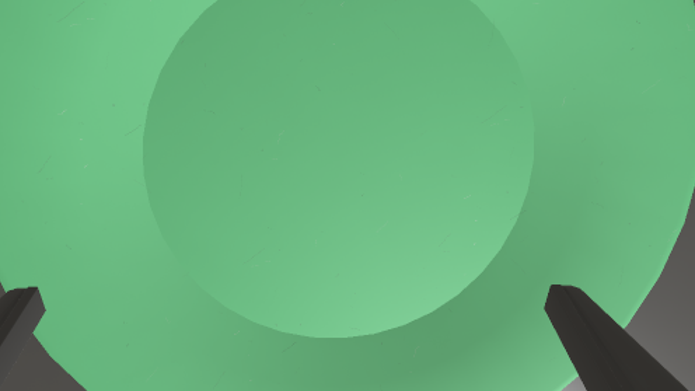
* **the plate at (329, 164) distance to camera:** 8.3 in
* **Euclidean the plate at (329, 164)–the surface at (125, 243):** 3.4 in
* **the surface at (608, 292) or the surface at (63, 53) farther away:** the surface at (608, 292)
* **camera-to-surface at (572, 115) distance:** 8.5 in
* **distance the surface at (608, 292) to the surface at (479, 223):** 2.3 in
